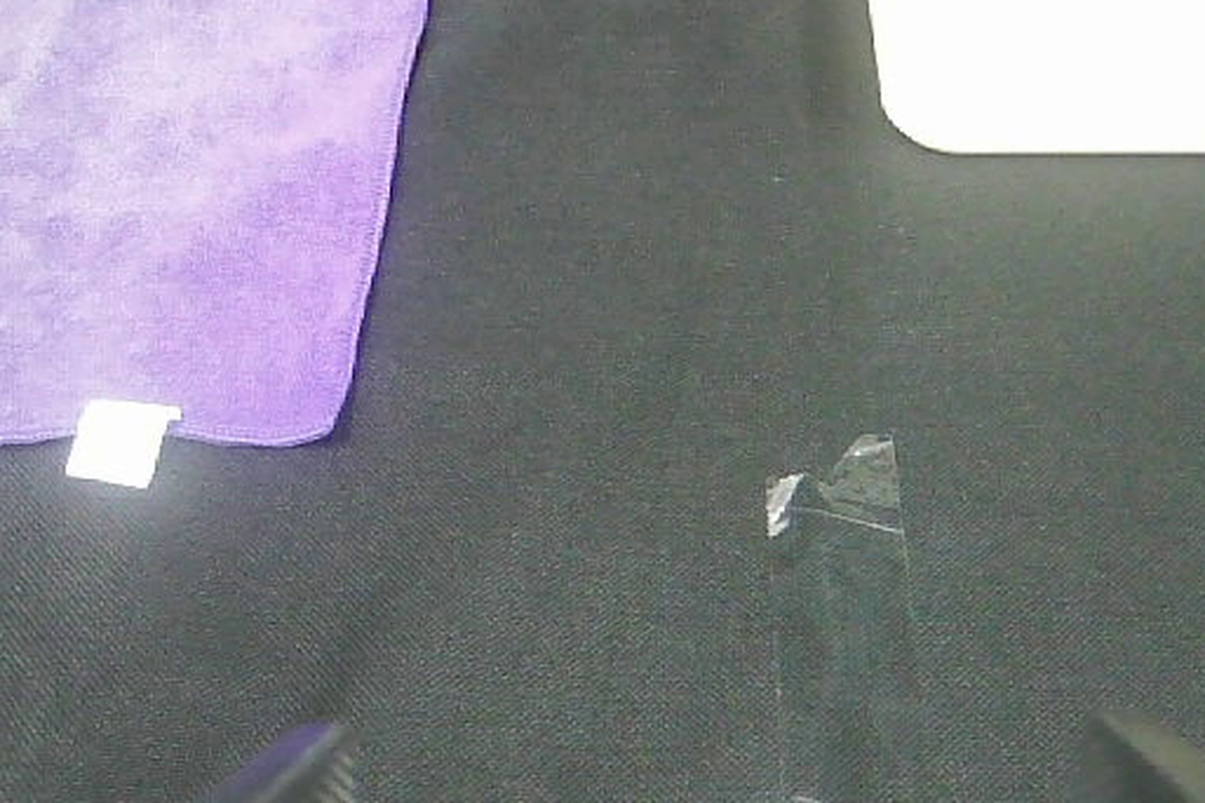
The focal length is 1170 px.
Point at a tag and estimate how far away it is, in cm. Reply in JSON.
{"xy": [120, 442], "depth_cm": 38.3}
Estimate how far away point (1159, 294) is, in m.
0.417
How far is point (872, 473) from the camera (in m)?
0.378
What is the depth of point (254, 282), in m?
0.421
